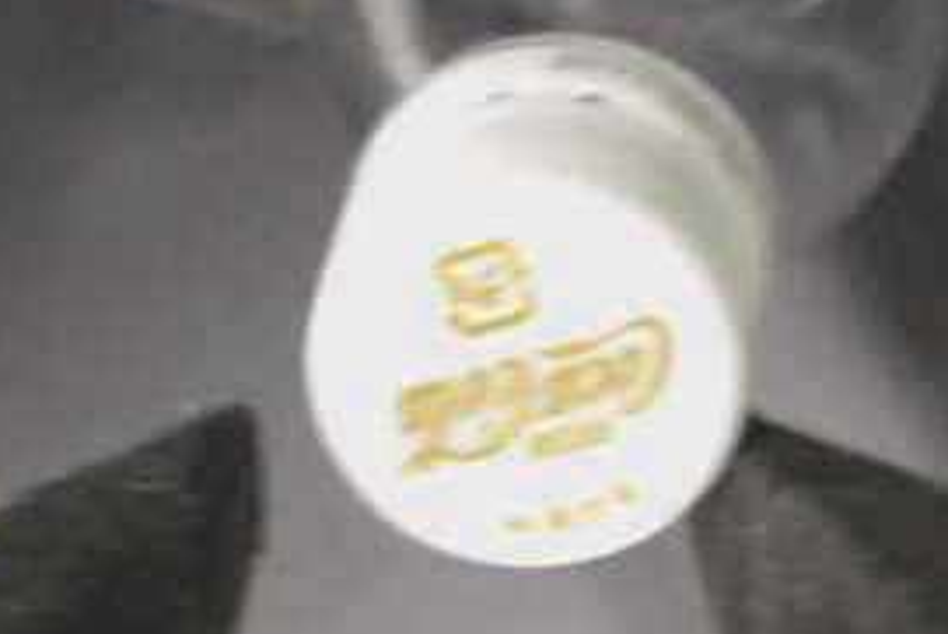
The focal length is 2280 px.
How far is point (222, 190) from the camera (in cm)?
36.9
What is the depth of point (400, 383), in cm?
15.7
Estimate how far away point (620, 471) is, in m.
0.16
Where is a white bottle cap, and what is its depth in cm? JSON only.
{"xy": [536, 359], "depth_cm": 15.4}
